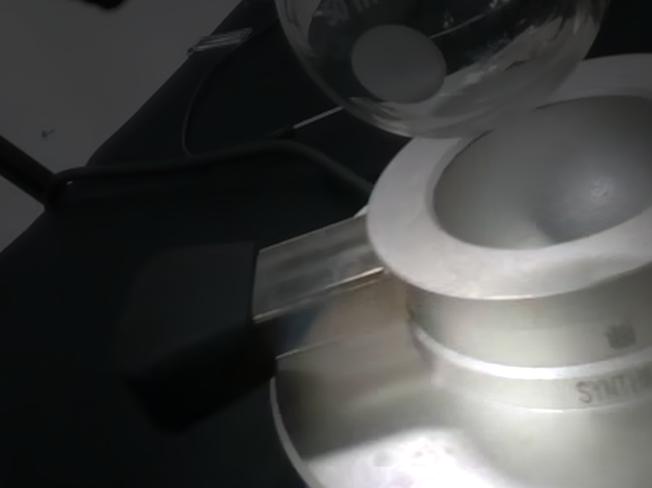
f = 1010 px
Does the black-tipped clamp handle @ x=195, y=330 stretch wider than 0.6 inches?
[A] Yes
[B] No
[A]

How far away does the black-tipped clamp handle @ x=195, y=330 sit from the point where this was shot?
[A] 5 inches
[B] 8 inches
[B]

